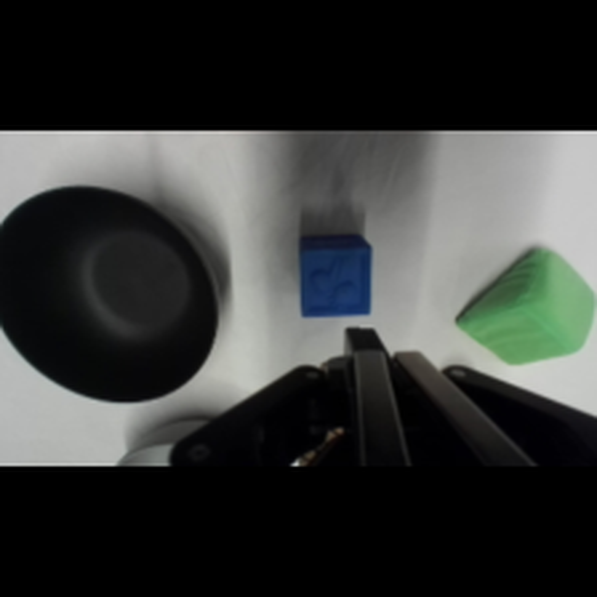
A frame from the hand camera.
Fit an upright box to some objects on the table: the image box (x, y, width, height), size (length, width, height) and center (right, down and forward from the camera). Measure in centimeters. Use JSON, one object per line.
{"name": "blue block", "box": [301, 235, 72, 82], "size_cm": [5.9, 5.4, 5.4], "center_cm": [3.0, -2.3, 27.4]}

